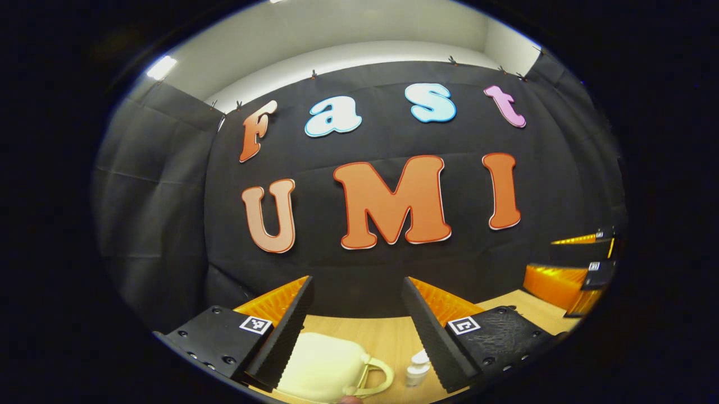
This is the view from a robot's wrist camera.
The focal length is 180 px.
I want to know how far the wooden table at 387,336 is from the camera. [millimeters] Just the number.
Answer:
459
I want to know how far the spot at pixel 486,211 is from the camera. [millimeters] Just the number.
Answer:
528
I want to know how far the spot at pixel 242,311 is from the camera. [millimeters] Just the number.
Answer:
73
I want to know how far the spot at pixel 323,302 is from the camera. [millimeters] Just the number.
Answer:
618
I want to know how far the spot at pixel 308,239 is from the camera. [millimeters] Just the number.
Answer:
634
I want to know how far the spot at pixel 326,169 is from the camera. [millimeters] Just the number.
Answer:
639
